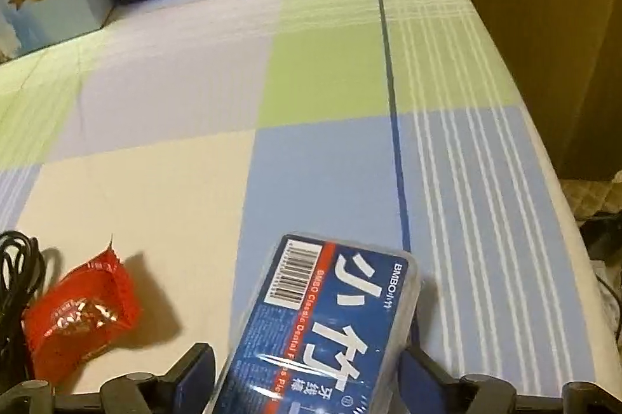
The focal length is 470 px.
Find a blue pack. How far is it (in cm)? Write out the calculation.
Pixel: (302, 392)
Opposite edges: (243, 327), (393, 376)
Size in pixels = sqrt((393 - 243)^2 + (376 - 327)^2) = 158 px
Physical size: about 4.7 cm
Distance = focal length * physical size / size in pixels = 470 * 4.7 / 158 = 14.0 cm
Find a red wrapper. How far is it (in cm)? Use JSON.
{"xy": [91, 306], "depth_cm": 18.1}
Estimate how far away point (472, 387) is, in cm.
9.3
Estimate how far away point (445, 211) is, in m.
0.214
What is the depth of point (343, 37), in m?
0.296
